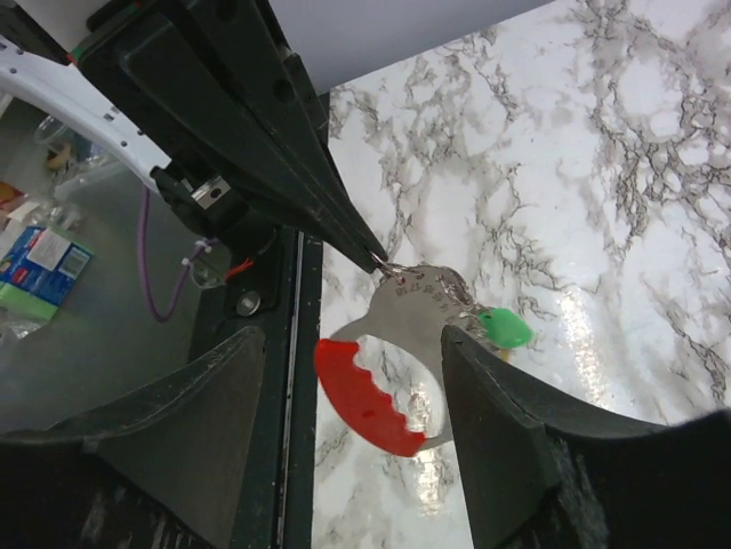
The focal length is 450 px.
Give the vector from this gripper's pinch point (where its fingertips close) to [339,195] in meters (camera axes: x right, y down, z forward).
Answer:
(-0.006, -0.053, 0.035)

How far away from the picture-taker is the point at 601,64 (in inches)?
18.58

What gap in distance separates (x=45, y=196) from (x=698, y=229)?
89.2 centimetres

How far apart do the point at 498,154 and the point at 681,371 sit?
0.262 m

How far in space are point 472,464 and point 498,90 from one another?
499mm

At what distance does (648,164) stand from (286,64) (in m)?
0.357

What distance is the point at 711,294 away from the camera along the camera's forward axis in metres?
0.324

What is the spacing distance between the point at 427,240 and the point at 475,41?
303 millimetres

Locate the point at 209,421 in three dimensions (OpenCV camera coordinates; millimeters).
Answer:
(-35, 31, 97)

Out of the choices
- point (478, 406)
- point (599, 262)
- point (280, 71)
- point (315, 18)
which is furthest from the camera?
point (315, 18)

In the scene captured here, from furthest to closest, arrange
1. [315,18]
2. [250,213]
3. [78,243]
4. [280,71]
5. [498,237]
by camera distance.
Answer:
[78,243] → [315,18] → [250,213] → [498,237] → [280,71]

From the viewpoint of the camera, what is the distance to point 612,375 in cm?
32.4

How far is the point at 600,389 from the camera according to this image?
0.322m

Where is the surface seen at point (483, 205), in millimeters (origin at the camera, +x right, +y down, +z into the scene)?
(114, -71, 443)

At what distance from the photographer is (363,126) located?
0.579m

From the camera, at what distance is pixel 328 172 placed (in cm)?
18.1

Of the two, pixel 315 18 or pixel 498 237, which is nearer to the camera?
pixel 498 237

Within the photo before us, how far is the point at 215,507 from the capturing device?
0.327 feet

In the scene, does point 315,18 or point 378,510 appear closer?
point 378,510

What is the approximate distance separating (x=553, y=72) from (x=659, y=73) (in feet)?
0.337

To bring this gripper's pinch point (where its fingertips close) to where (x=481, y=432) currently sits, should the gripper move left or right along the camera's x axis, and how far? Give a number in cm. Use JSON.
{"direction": "right", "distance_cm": 3.0}

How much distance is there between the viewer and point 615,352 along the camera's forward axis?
1.084ft

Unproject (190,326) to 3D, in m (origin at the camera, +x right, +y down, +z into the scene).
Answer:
(-0.207, 0.057, 0.520)

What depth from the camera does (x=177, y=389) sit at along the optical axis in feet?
0.301

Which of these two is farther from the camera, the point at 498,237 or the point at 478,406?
the point at 498,237

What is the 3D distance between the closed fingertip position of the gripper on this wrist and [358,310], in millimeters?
292

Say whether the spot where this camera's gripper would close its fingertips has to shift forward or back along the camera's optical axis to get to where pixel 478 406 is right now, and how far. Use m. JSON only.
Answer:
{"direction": "back", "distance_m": 0.052}
